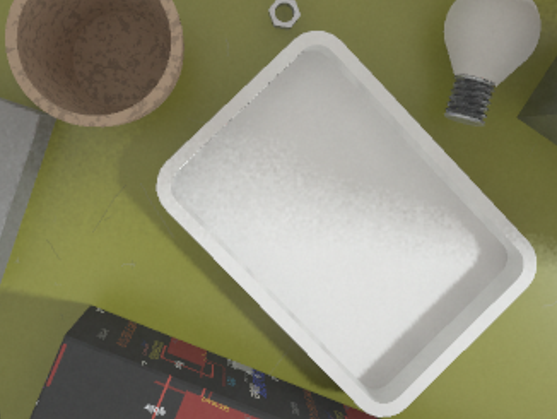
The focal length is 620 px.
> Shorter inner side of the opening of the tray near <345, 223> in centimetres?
7.0 cm.
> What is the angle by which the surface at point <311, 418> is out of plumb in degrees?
0°.
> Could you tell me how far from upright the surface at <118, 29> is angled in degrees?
90°.
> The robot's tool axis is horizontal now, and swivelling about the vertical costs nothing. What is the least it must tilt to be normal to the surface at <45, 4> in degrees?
4°.
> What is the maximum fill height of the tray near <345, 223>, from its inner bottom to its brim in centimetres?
1.2 cm.
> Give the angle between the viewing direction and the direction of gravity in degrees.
8°.
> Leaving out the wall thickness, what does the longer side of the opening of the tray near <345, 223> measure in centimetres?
10.4 cm.
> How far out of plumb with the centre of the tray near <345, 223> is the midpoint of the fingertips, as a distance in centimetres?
3.4 cm.
